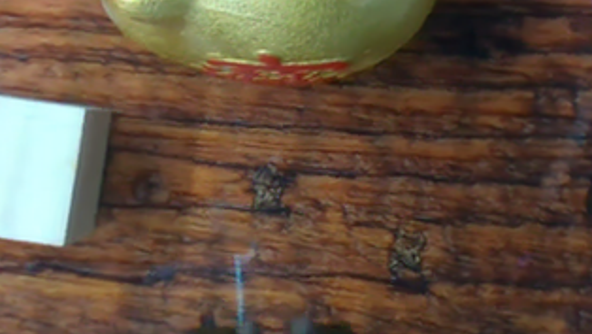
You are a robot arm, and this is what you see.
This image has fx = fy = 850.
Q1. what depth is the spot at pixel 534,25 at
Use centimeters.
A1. Around 42.6 centimeters.

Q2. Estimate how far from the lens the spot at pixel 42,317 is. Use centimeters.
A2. Around 43.0 centimeters.

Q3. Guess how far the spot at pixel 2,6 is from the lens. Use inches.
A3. Around 16.6 inches.

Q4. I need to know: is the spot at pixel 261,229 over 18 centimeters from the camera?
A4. Yes.

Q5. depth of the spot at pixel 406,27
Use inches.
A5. Around 13.4 inches.

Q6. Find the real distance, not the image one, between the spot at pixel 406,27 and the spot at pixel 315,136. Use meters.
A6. Around 0.104 meters.

